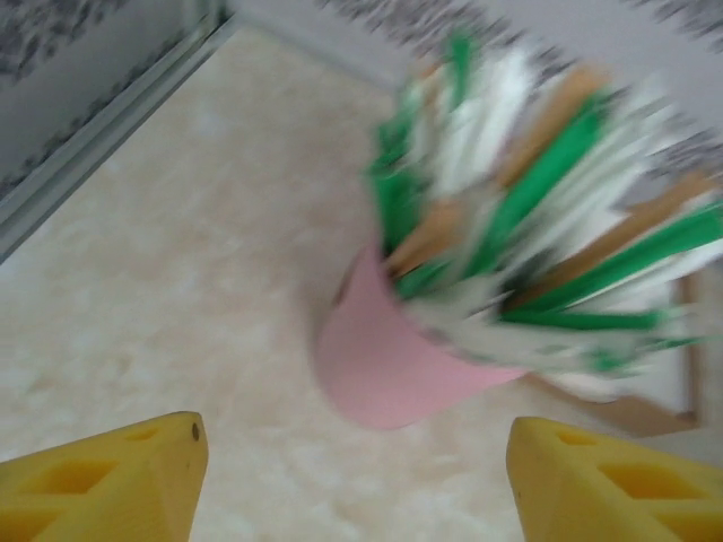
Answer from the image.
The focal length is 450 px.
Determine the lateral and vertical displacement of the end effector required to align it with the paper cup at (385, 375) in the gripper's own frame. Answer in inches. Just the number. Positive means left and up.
[-0.6, -3.2]

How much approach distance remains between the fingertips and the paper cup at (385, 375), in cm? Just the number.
12.0

